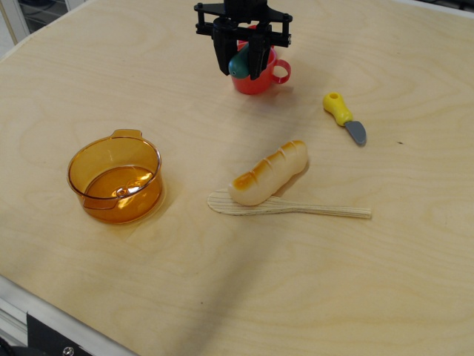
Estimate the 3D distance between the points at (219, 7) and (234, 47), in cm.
4.6
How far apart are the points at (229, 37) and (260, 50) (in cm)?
3.9
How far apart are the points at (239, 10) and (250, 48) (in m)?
0.038
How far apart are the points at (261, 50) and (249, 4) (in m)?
0.046
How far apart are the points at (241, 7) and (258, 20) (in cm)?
2.0
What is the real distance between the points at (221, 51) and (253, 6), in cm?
5.7
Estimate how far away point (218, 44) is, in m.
0.461
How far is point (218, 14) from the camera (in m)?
0.444
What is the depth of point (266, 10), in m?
0.444
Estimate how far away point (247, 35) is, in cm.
45.2
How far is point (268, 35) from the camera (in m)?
0.442
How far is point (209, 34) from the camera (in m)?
0.469
